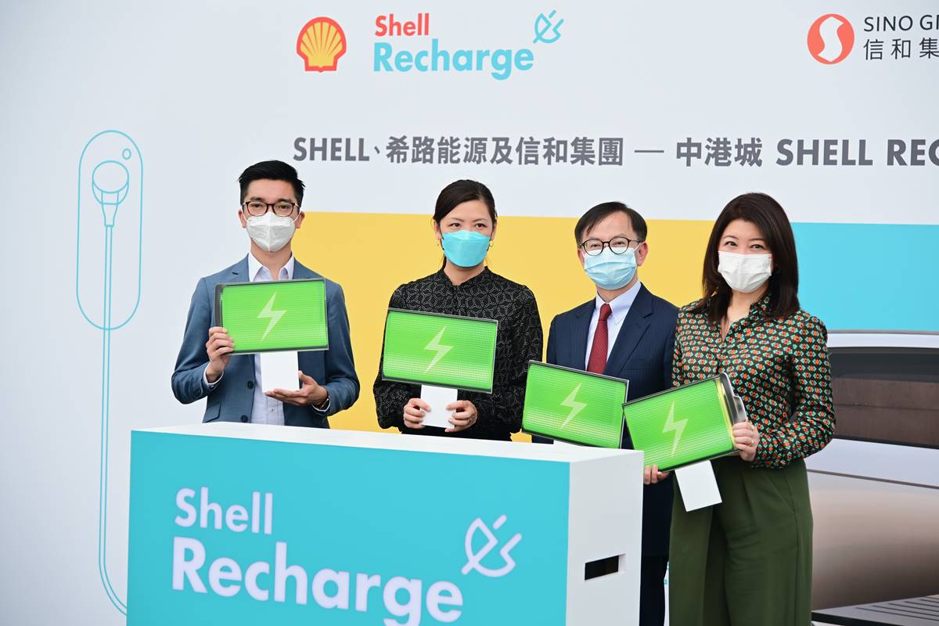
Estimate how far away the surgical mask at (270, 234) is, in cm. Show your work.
Opposite edges: (245, 228), (295, 228)
Actual size ≈ 13.5 cm
Apparent size = 295 - 245 = 50 px
Focal length ≈ 2220 px
Distance = focal length · actual size / apparent size = 2220 · 13.5 / 50 = 599.4 cm
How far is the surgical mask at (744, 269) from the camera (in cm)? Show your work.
Opposite edges: (717, 270), (772, 270)
Actual size ≈ 13.7 cm
Apparent size = 772 - 717 = 55 px
Distance = focal length · actual size / apparent size = 2220 · 13.7 / 55 = 553.0 cm
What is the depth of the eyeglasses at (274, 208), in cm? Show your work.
Opposite edges: (242, 208), (298, 208)
Actual size ≈ 15.2 cm
Apparent size = 298 - 242 = 56 px
Distance = focal length · actual size / apparent size = 2220 · 15.2 / 56 = 602.6 cm
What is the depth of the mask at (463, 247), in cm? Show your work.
Opposite edges: (441, 243), (490, 243)
Actual size ≈ 13.3 cm
Apparent size = 490 - 441 = 49 px
Distance = focal length · actual size / apparent size = 2220 · 13.3 / 49 = 602.6 cm
